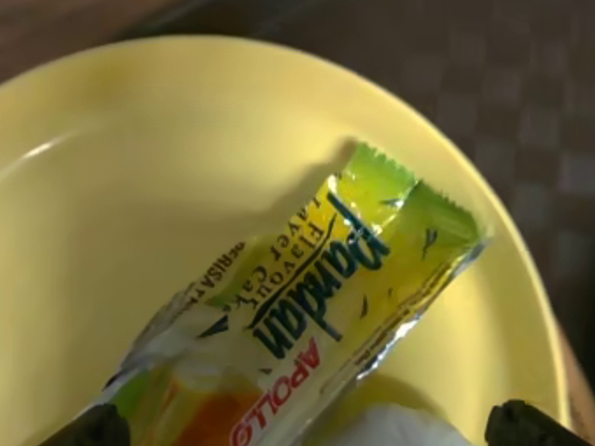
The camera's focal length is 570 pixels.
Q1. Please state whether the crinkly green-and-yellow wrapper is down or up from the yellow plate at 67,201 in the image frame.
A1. down

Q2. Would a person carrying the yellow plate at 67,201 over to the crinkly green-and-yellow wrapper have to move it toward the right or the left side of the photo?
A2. right

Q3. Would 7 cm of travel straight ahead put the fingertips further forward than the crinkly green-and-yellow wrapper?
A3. yes

